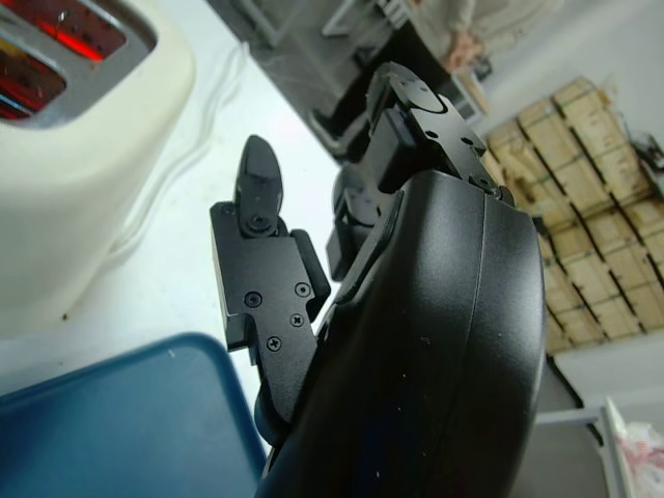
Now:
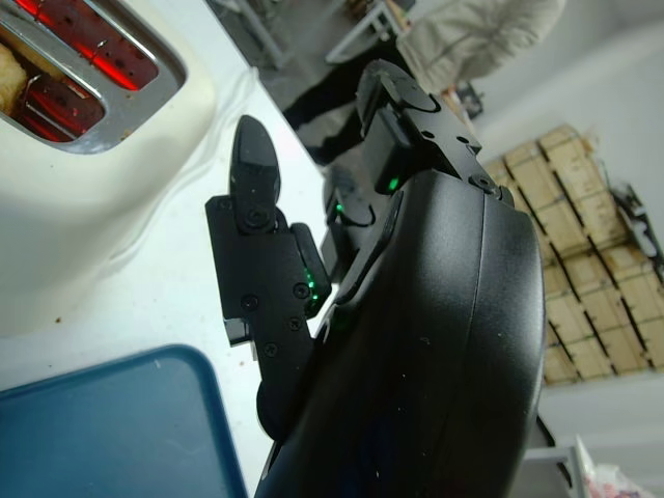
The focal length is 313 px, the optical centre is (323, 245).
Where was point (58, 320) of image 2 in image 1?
[64, 316]
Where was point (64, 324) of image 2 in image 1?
[71, 320]
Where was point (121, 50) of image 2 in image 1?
[88, 24]
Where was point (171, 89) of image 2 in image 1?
[140, 56]
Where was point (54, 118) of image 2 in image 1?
[20, 101]
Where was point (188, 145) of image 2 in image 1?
[165, 117]
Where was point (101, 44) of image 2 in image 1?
[62, 16]
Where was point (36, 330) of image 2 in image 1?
[44, 328]
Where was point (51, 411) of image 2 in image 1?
[67, 407]
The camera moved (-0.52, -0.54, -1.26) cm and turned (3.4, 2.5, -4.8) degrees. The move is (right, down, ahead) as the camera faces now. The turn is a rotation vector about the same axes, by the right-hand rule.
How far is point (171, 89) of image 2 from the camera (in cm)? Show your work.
In image 1: (140, 56)
Lens distortion: small
Corrected for the turn = (140, 56) rotated by (-3.4, -2.5, 4.8) degrees = (144, 61)
Disparity in y = 61 - 89 = -28 px
Pixels from centre = 61 - 245 = -184 px
Depth = (focal length × move down - pixels from centre × move ahead) / disparity = (313 × (-0.54) - (-184) × (-1.26)) / (-28) = (-169.02 - 231.84) / (-28) = -400.86 / (-28) = 14.3 cm
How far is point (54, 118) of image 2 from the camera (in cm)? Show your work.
In image 1: (20, 101)
Lens distortion: too large to triangulate
Depth ≈ 12.6 cm
